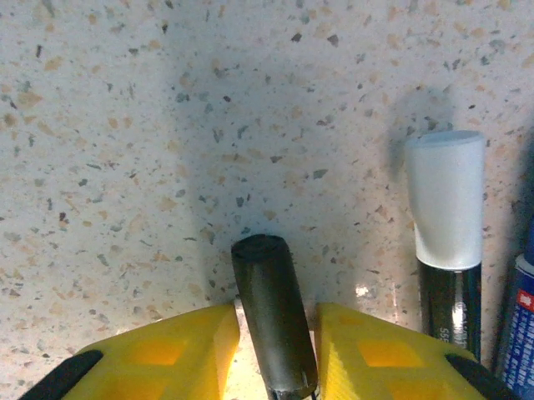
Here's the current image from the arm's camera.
Measuring in pixels up from the bottom edge of the photo, is the white cap at (444, 160) at a greater height than the blue cap at (529, 253)?
=> Yes
If this photo were flipped horizontally, left to right, would the blue cap at (529, 253) be on the right or left side of the white cap at (444, 160)?
=> Left
If a text caption were centered exactly between the white cap at (444, 160) and the blue cap at (529, 253), on which side of the caption would the blue cap at (529, 253) be: right or left?
=> Right
If the photo is cropped starting at the lower edge, would the white cap at (444, 160) be removed before the blue cap at (529, 253)?
=> No
